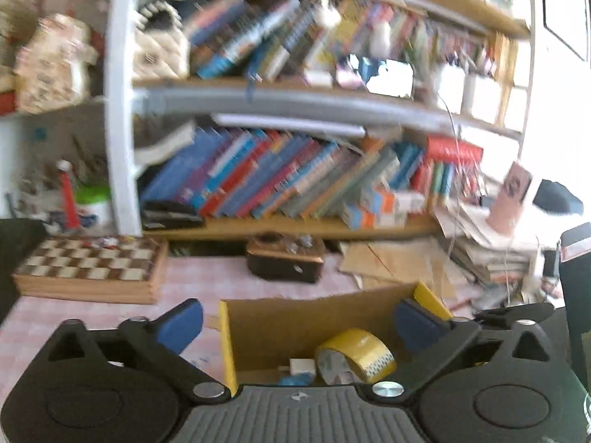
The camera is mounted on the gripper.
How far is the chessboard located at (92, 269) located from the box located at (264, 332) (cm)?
Approximately 31 centimeters
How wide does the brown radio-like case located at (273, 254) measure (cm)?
Approximately 8 centimeters
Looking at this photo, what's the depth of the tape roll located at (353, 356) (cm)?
Approximately 28 centimeters
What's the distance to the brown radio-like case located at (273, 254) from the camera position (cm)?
Approximately 50 centimeters
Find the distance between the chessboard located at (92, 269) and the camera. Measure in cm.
Approximately 41 centimeters
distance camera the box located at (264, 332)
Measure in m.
Approximately 0.31 meters
